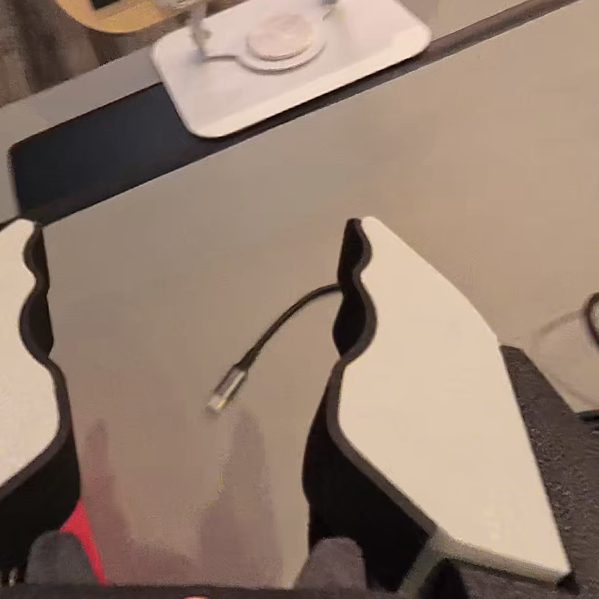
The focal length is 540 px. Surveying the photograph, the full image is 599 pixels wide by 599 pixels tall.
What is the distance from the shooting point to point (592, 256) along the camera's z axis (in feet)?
1.219

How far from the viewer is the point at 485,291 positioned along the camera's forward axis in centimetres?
36.5

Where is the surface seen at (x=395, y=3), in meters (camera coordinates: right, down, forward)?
(0.084, -0.278, 0.506)

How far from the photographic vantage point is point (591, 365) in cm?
33.9

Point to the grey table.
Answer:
[499,170]

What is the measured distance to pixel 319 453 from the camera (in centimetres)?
8.2

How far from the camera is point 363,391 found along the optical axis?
8.4cm

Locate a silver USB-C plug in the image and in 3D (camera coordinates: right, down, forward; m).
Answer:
(221,396), at (-0.052, 0.059, 0.336)

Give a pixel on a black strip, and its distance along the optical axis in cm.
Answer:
(102, 156), 45.0 cm

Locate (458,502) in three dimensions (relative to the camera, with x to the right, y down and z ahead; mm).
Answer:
(18, 24, 72)

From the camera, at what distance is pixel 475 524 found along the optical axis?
0.070 m

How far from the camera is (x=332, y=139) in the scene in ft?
1.428

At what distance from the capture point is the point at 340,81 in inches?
18.07
